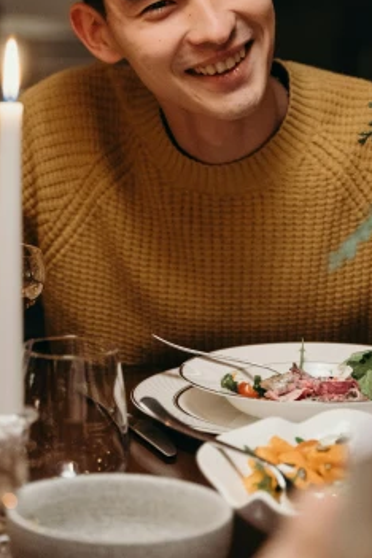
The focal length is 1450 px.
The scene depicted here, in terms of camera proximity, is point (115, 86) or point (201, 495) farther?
point (115, 86)

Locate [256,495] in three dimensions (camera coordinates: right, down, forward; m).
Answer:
(0.05, 0.16, 1.06)

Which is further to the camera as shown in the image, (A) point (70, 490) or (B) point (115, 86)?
(B) point (115, 86)

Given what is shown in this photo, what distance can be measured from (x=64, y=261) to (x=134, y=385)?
0.42 meters

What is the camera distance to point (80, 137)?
1.92 meters

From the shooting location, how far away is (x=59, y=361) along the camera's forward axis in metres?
1.07

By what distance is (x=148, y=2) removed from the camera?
1763mm

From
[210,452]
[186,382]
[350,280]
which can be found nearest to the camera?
[210,452]

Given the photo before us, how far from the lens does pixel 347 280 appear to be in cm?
184

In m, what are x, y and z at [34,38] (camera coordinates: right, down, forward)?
(-0.64, -1.01, 6.05)

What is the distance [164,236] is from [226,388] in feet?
1.74

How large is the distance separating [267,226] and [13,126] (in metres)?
1.00

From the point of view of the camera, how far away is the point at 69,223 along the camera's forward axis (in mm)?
1899

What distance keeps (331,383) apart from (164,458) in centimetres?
20

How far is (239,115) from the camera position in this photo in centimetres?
175

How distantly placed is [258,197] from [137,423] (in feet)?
1.92

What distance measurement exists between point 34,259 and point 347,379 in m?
0.34

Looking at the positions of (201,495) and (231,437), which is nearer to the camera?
(201,495)

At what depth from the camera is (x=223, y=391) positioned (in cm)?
134

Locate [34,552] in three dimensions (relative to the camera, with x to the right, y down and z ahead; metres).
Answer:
(-0.10, 0.17, 0.92)

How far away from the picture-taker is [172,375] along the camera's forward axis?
149 cm

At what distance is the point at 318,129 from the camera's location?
1874 mm

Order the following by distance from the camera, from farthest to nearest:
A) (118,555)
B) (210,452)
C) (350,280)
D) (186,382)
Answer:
1. (350,280)
2. (186,382)
3. (210,452)
4. (118,555)
